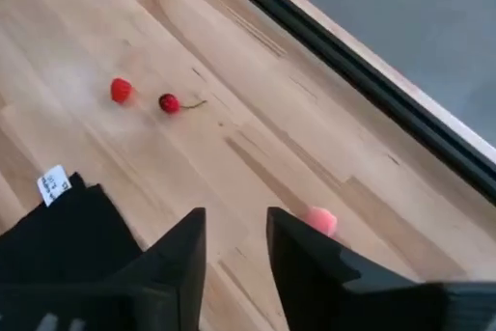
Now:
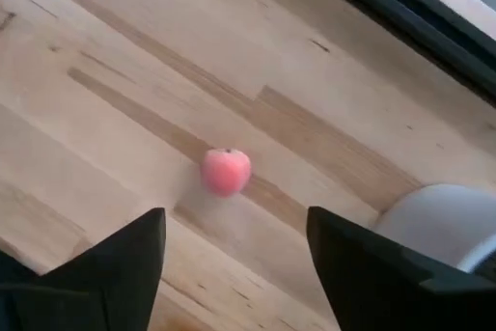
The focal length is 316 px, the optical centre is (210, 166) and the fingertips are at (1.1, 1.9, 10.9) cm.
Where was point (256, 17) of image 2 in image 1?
[352, 134]
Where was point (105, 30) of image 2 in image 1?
[257, 122]
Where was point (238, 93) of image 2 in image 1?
[333, 176]
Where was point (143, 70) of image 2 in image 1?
[274, 150]
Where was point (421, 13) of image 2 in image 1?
[462, 152]
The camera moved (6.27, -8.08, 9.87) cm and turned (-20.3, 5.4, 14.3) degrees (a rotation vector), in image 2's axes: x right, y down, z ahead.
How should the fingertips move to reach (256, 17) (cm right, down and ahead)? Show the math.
In image 1: (352, 134)
Lens distortion: small
Corrected for the turn = (352, 134) rotated by (20.3, -5.4, -14.3) degrees = (305, -19)
Shift in x = 305 − 256 = 49 px
Pixels from centre = 305 − 210 = 95 px
Depth = (focal length × move right − pixels from centre × move ahead) ÷ shift = (316 × 6.27 − 95 × 9.87) ÷ 49 = (1981.32 − 937.65) ÷ 49 = 1043.67 ÷ 49 = 21.3 cm
Right of the camera = (x − centre x) × depth ÷ focal length = (256 − 210) × 21.3 ÷ 316 = 3.1 cm
Down from the camera = (y − centre y) × depth ÷ focal length = (17 − 166) × 21.3 ÷ 316 = -10.0 cm
Offset = (right, down, depth) − fingertips = (3.1, -10.0, 21.3) − (1.1, 1.9, 10.9) = (2.0, -11.9, 10.4) cm
Is that point where the fingertips would close? no
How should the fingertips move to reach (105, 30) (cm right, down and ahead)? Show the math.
In image 1: (257, 122)
Lens distortion: small
Corrected for the turn = (257, 122) rotated by (20.3, -5.4, -14.3) degrees = (202, -10)
Shift in x = 202 − 105 = 97 px
Pixels from centre = 202 − 210 = -8 px
Depth = (focal length × move right − pixels from centre × move ahead) ÷ shift = (316 × 6.27 − (-8) × 9.87) ÷ 97 = (1981.32 − (-78.96)) ÷ 97 = 2060.28 ÷ 97 = 21.2 cm
Right of the camera = (x − centre x) × depth ÷ focal length = (105 − 210) × 21.2 ÷ 316 = -7.0 cm
Down from the camera = (y − centre y) × depth ÷ focal length = (30 − 166) × 21.2 ÷ 316 = -9.1 cm
Offset = (right, down, depth) − fingertips = (-7.0, -9.1, 21.2) − (1.1, 1.9, 10.9) = (-8.1, -11.0, 10.3) cm
Is that point where the fingertips would close? no
